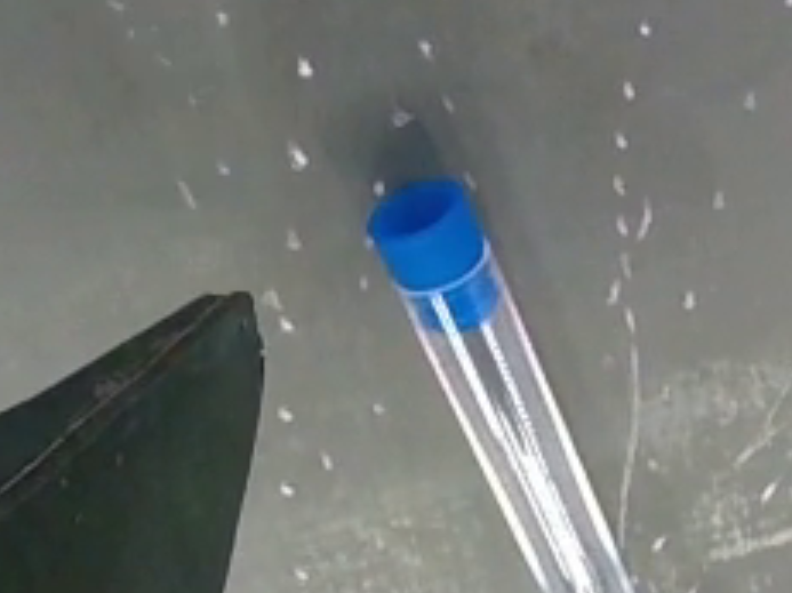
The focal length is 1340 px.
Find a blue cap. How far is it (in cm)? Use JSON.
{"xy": [430, 238], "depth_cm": 16.3}
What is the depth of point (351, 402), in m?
0.18
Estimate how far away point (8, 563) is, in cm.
8.6
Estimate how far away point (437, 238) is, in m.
0.16
